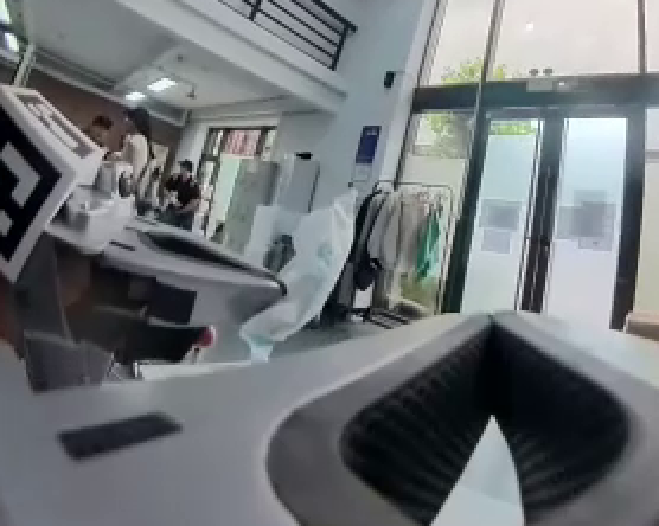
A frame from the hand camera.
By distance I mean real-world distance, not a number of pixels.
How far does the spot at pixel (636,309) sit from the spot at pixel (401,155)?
about 2.93 m
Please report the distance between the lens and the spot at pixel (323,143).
about 4.65 m
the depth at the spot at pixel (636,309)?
about 2.23 m
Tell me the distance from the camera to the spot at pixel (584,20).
about 2.34 m
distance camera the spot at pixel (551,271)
about 2.78 m
